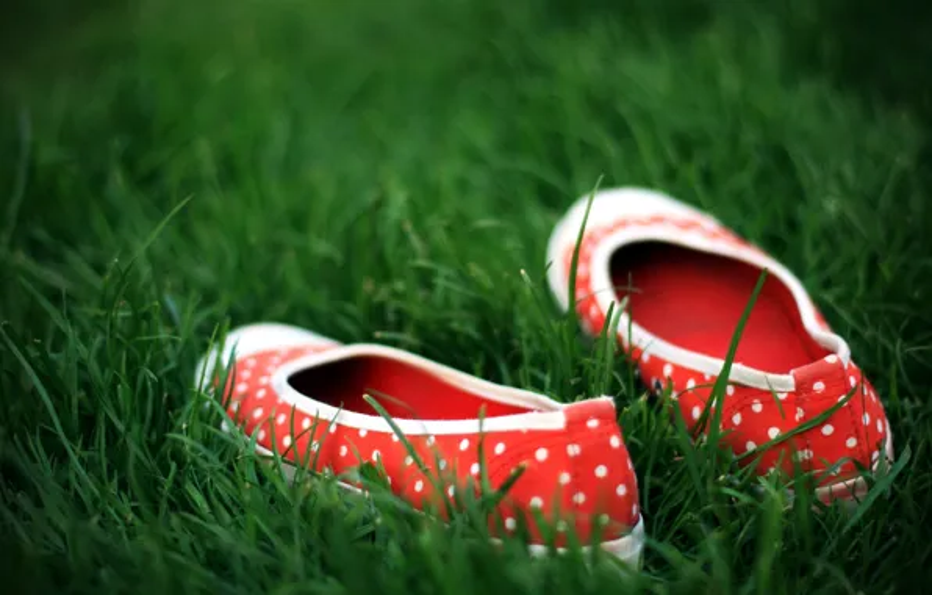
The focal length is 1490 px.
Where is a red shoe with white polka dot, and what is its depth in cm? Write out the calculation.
Location: (433, 434)
Edge pixels: (205, 359), (637, 500)
Apparent size = √((637 - 205)² + (500 - 359)²) = 454 px
True size ≈ 22.0 cm
Distance = focal length · true size / apparent size = 1490 · 22.0 / 454 = 72.2 cm
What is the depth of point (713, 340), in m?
0.853
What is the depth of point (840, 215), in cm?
95.7
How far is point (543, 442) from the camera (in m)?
0.681
